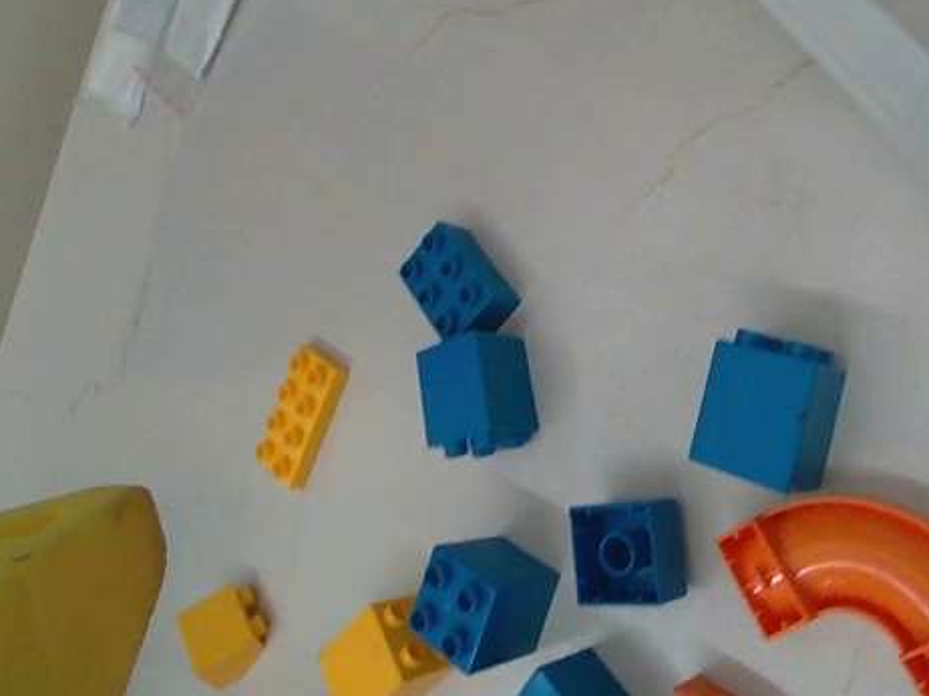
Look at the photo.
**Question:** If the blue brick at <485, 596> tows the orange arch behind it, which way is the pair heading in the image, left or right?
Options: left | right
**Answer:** left

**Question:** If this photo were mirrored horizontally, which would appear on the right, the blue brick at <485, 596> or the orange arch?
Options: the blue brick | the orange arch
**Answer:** the blue brick

